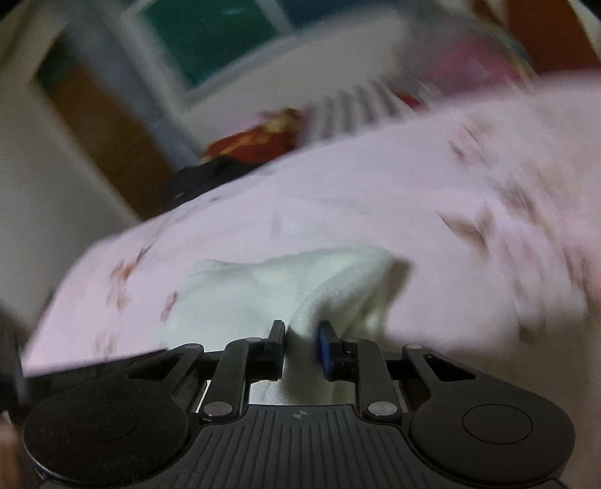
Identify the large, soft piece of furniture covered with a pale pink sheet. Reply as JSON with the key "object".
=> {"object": "bed"}
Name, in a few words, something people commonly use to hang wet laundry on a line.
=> clothes pegs
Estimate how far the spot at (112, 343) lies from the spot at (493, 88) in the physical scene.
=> Approximately 1266mm
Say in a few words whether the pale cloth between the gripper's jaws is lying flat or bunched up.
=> bunched up
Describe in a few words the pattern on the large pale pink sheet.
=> floral print
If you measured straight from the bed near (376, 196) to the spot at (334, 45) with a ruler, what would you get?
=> Approximately 1554mm
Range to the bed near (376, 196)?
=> Approximately 264mm
